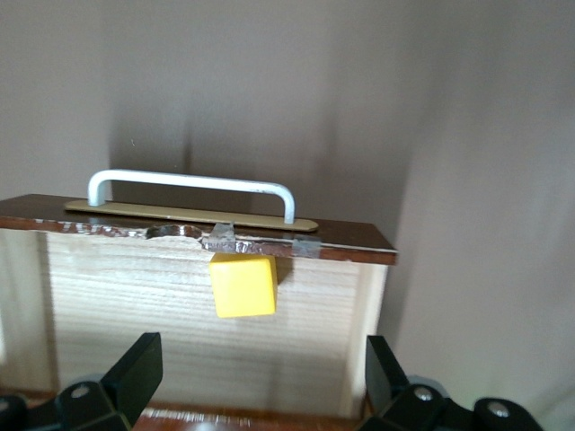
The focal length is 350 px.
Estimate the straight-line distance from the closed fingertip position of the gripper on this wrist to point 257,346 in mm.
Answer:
197

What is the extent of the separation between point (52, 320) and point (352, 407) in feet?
1.007

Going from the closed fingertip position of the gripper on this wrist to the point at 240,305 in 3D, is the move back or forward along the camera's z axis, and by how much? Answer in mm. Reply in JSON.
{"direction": "forward", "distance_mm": 112}

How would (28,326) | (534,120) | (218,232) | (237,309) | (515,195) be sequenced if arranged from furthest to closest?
(515,195) → (534,120) → (28,326) → (237,309) → (218,232)

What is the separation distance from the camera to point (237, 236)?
0.812 ft

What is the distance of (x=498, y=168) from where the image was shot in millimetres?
406

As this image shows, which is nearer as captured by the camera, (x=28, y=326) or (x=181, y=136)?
(x=28, y=326)

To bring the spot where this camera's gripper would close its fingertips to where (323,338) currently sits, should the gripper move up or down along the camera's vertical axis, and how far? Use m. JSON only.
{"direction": "down", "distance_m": 0.060}

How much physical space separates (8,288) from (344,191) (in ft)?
1.127

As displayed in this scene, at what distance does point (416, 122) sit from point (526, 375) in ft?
1.309

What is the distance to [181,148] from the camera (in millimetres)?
408

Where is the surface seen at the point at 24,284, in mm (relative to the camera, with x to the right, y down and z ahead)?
(-239, 61, 311)

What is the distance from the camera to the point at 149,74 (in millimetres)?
385

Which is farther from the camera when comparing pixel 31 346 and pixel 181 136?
pixel 181 136

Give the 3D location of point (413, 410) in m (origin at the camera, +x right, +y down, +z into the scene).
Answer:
(0.035, 0.055, 0.097)

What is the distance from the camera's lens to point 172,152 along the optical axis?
1.344 ft

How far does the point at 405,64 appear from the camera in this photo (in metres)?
0.375

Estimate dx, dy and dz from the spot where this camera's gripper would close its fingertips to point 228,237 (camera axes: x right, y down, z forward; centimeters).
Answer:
(-3.3, -4.5, 8.3)

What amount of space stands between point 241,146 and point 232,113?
0.038 meters

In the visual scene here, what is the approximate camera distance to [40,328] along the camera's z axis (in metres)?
0.336

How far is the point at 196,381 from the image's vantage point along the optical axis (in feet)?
1.180

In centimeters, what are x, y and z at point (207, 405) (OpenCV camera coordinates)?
(-8.7, 20.1, 36.7)

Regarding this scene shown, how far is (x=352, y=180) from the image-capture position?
41.5 centimetres

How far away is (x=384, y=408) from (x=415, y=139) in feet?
1.125

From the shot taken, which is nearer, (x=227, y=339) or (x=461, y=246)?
(x=227, y=339)

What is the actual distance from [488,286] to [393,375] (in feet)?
1.335

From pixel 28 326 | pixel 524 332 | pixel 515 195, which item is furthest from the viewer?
pixel 524 332
